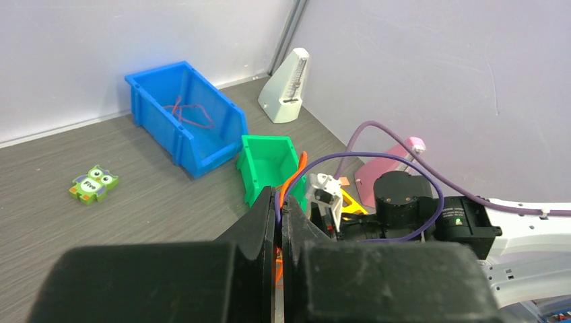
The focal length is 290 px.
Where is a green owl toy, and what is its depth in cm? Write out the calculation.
Position in the image: (91, 184)
Endpoints: (79, 199), (106, 170)
Apparent span = sqrt((106 - 79)^2 + (199 - 170)^2) = 40 px
Real span: about 6.8 cm
Depth = focal length * real span / apparent span = 290 * 6.8 / 40 = 49.3 cm
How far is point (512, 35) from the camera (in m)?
0.587
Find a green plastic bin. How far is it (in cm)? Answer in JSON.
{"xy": [268, 161], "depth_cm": 73.0}
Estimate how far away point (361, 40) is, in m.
0.790
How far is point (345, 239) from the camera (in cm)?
39.6
